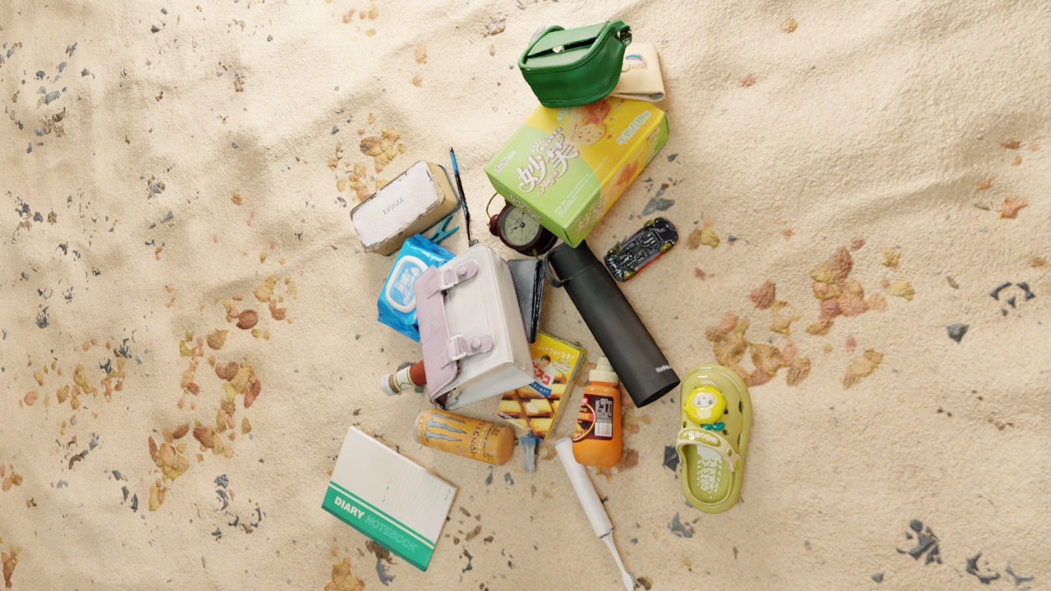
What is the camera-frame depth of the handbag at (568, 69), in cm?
98.8
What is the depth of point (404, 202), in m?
1.162
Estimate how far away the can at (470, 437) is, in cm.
111.5
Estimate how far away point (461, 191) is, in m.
1.163
